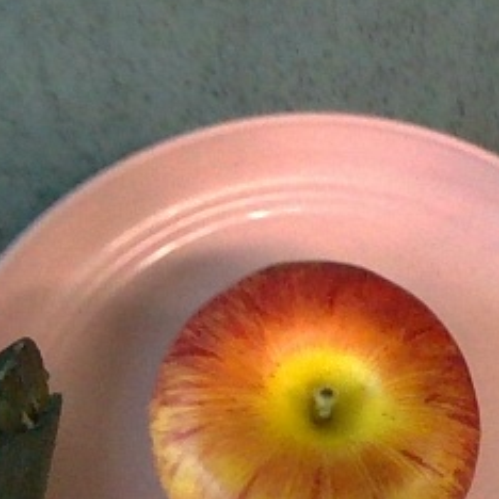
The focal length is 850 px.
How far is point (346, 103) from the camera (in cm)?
29.5
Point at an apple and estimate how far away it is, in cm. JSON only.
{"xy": [316, 410], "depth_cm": 16.7}
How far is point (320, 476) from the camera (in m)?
0.159
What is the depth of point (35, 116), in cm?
28.9
